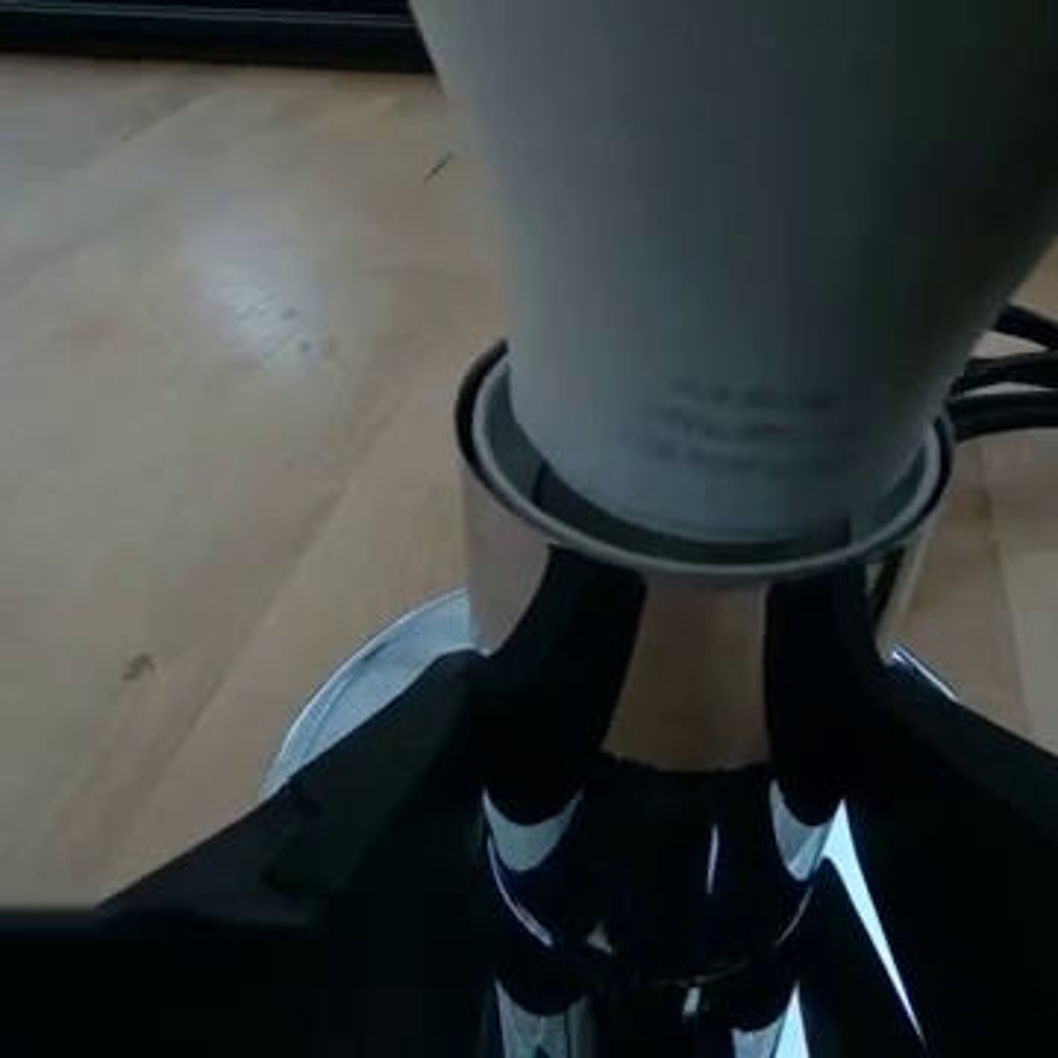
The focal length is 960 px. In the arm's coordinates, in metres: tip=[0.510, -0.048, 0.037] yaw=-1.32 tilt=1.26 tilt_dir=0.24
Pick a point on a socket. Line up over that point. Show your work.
Socket: at (689, 794)
Going straight down, the gripper lands at: (636, 887)
Error right in the picture ≈ 0.001 m
Error up in the picture ≈ -0.021 m, after correcting for the viewing angle (in raw pixels, the point is above the landing spot)
Picture right, in the arm's axes = (cos(yaw), sin(yaw)) = (cos(-1.32), sin(-1.32)) = (0.248, -0.969)
Picture up, in the arm's axes = (-sin(yaw), cos(yaw)) = (0.969, 0.248)
Move = error right × picture right + error up × picture up = 0.001 × (0.248, -0.969) + (-0.021) × (0.969, 0.248) = (-0.020, -0.006) m
Goal = tip + move = (0.510, -0.048) + (-0.020, -0.006) = (0.490, -0.054) m
Distance to move = √((-0.020)² + (-0.006)²) = 0.021 m
Already lined up (within 0.02 m)? 0.021 ≥ 0.02, so no
